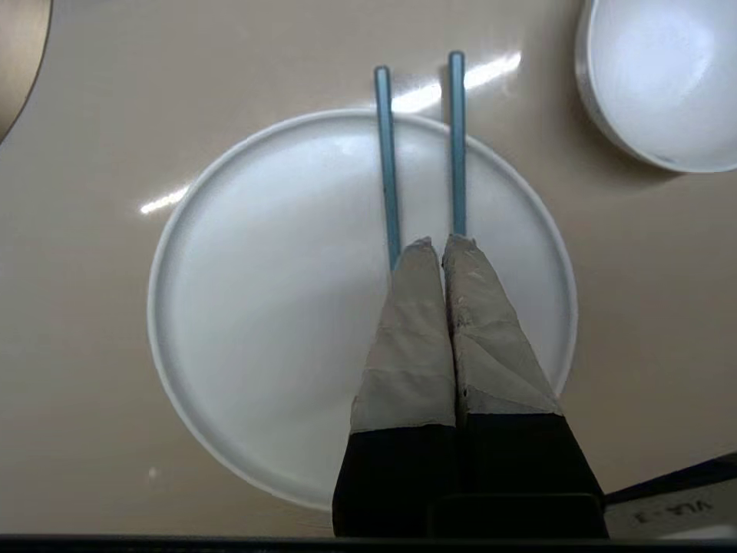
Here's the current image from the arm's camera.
closest between pixel (382, 81) and pixel (127, 228) - pixel (382, 81)
farther object (pixel (133, 518) | pixel (693, 254)) - pixel (133, 518)
lens-to-pixel (583, 310) distance - 34 cm
